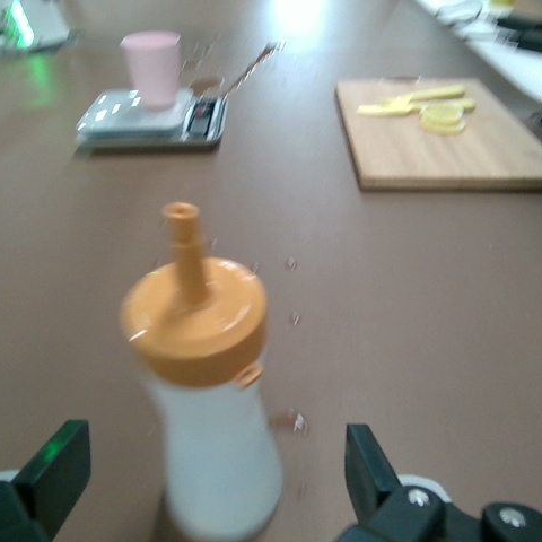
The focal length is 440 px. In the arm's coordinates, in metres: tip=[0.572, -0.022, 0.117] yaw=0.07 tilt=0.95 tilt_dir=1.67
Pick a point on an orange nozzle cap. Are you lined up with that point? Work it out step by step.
Orange nozzle cap: pixel (193, 317)
Spot straight below the gripper: (236, 510)
Offset right in the picture ~ -0.006 m
Offset up in the picture ~ 0.024 m
Picture right, in the arm's axes = (cos(yaw), sin(yaw)) = (cos(0.07), sin(0.07)) = (0.998, 0.070)
Picture up, in the arm's axes = (-sin(yaw), cos(yaw)) = (-0.070, 0.998)
Move = offset right * picture right + offset up * picture up = -0.006 * (0.998, 0.070) + 0.024 * (-0.070, 0.998) = (-0.008, 0.024) m
Goal = tip + move = (0.572, -0.022) + (-0.008, 0.024) = (0.564, 0.002) m
Distance to move = sqrt((-0.008)**2 + 0.024**2) = 0.025 m
Lined up (within 0.02 m)? 0.025 >= 0.02, so no
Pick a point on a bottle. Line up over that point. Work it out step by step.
Bottle: pixel (215, 453)
Spot straight below the gripper: (236, 510)
Offset right in the picture ~ -0.005 m
Offset up in the picture ~ 0.007 m
Picture right, in the arm's axes = (cos(yaw), sin(yaw)) = (cos(0.07), sin(0.07)) = (0.998, 0.070)
Picture up, in the arm's axes = (-sin(yaw), cos(yaw)) = (-0.070, 0.998)
Move = offset right * picture right + offset up * picture up = -0.005 * (0.998, 0.070) + 0.007 * (-0.070, 0.998) = (-0.005, 0.007) m
Goal = tip + move = (0.572, -0.022) + (-0.005, 0.007) = (0.567, -0.015) m
Distance to move = sqrt((-0.005)**2 + 0.007**2) = 0.009 m
Lined up before moving (within 0.02 m)? 0.009 < 0.02, so yes
